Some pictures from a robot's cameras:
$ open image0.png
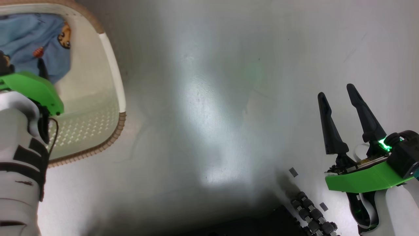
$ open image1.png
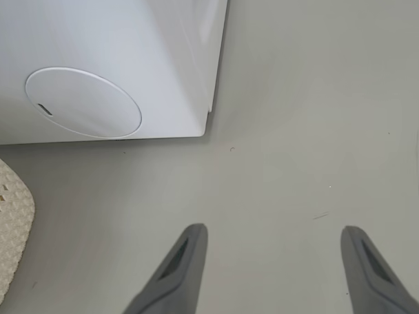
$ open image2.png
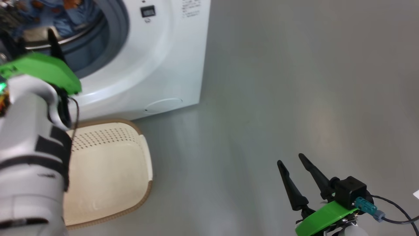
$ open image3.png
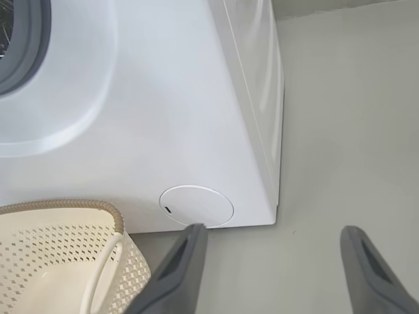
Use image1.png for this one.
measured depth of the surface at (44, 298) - 346 mm
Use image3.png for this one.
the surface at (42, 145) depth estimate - 458 mm
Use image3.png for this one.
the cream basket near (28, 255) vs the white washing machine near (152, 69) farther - The cream basket
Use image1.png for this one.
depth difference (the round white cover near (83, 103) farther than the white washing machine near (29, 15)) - 79 mm
